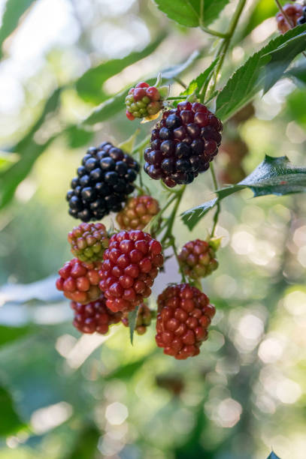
Let me know the depth of the black ripe blackberry seen at (183, 144).
a: 14.9 cm
b: 53.3 cm
c: 28.2 cm
d: 100.9 cm
a

How far away from the viewer does the pink-red berry seen at (129, 269) sit?
a: 38.6 cm
b: 24.7 cm
c: 15.9 cm
c

Which is more close to camera, the green leaf seen at (109, 70) or point (91, 174)?
a: point (91, 174)
b: the green leaf seen at (109, 70)
a

Point (136, 258) is how far from the camera?
a: 34.1 cm
b: 7.4 cm
c: 15.9 cm
c

What's the straight distance from the pink-red berry seen at (129, 269) over to the green leaf seen at (109, 70)?
a: 13.0 cm
b: 9.2 cm
c: 6.6 cm
a

